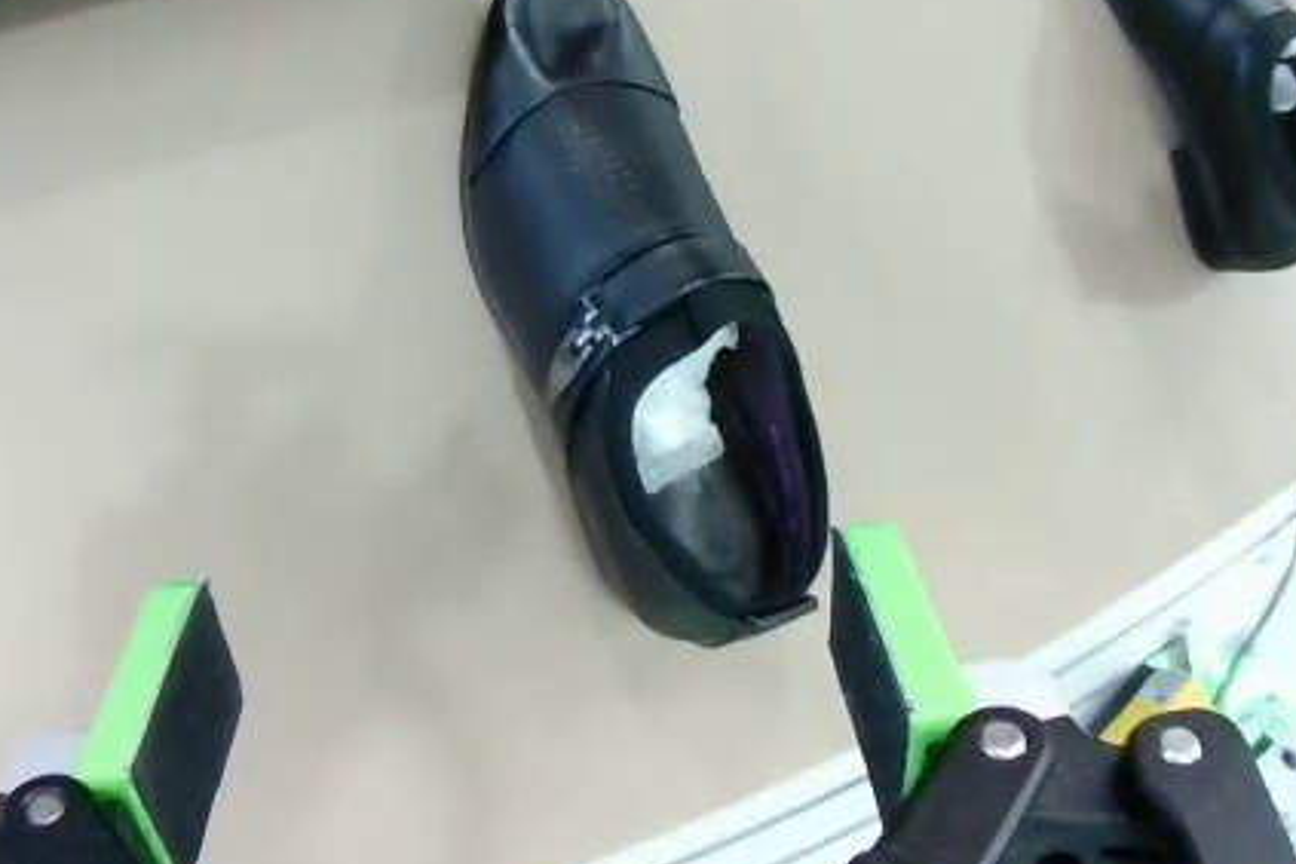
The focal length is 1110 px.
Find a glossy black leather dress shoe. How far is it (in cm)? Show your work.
Location: (632, 307)
Opposite edges: (513, 347), (744, 248)
Size in pixels = √((744 − 513)² + (347 − 248)²) = 251 px
Real size ≈ 9.1 cm
Distance = focal length × real size / size in pixels = 1110 × 9.1 / 251 = 40.2 cm
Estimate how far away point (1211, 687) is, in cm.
65.3
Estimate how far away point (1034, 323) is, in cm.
50.6
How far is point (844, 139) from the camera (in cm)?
48.9
